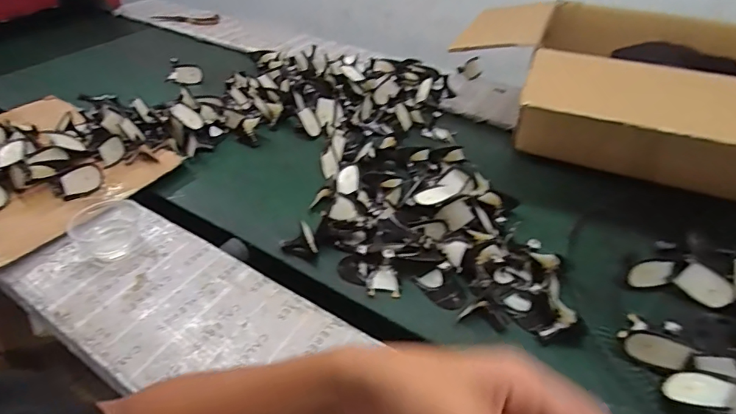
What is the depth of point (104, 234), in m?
0.648
